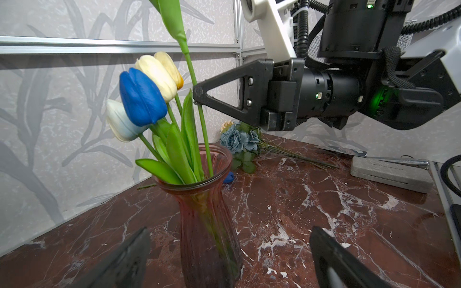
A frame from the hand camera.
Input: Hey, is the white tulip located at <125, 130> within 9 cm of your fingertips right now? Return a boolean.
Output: false
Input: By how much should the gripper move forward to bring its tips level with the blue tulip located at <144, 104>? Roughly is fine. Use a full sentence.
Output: Ignoring sideways offset, the blue tulip located at <144, 104> is ahead of the fingertips along the gripper's pointing direction by 6 cm.
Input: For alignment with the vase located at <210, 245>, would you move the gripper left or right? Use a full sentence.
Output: The side of the gripper that the vase located at <210, 245> is on is the left.
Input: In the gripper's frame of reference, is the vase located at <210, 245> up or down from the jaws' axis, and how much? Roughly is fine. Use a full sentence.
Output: In the gripper frame, the vertical correction needed to align with the vase located at <210, 245> is 13 cm down.
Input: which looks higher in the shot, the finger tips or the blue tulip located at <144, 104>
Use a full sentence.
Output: The blue tulip located at <144, 104> is higher in the shot.
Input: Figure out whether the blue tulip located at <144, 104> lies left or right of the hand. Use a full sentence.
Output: Relative to the end effector, the blue tulip located at <144, 104> falls on the left.
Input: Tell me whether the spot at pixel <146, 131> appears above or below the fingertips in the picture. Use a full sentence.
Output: In the picture, the spot at pixel <146, 131> is above the fingertips.
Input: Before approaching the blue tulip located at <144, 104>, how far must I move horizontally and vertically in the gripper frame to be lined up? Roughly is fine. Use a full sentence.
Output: In the end effector's frame, pointing the fingers straight at the blue tulip located at <144, 104> calls for a shift of 7 cm left and 6 cm up.
